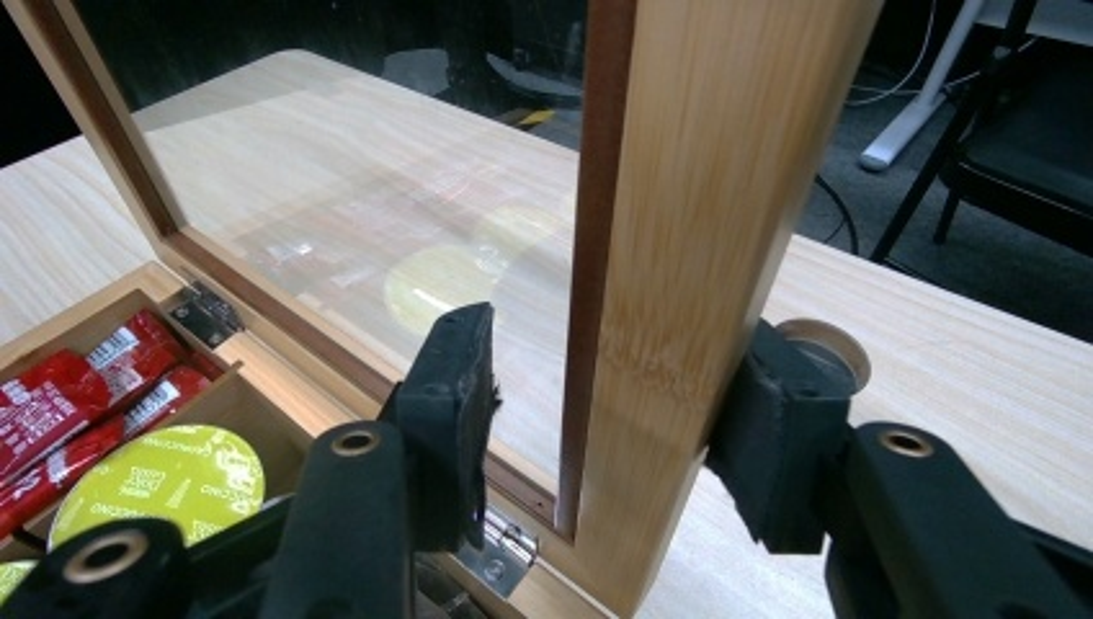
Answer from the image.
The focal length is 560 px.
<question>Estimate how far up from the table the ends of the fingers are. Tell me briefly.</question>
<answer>I'd estimate 14 centimetres.</answer>
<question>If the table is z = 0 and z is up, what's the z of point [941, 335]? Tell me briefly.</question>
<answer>It's 0 centimetres up.</answer>
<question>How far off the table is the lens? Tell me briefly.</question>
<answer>The camera is at 23 centimetres.</answer>
